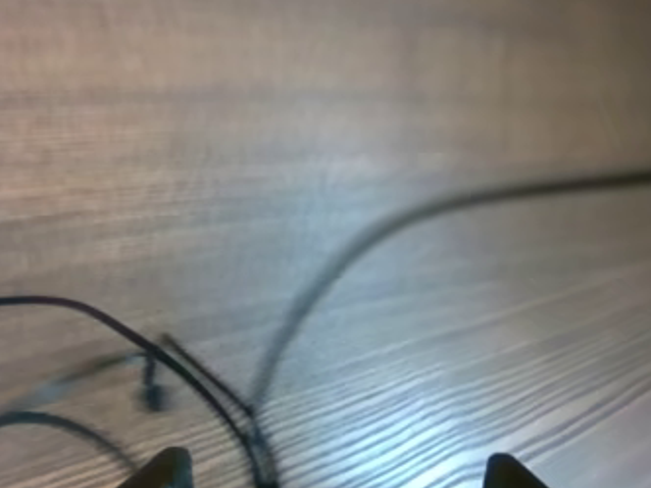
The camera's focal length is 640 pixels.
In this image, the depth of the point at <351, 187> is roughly 42 cm.
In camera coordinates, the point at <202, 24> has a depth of 35 cm.
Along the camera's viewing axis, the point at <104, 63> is 32 cm out.
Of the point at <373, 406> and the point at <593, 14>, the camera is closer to the point at <373, 406>.
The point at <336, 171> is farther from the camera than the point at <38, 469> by 10 cm.
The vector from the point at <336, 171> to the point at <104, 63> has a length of 15 cm.
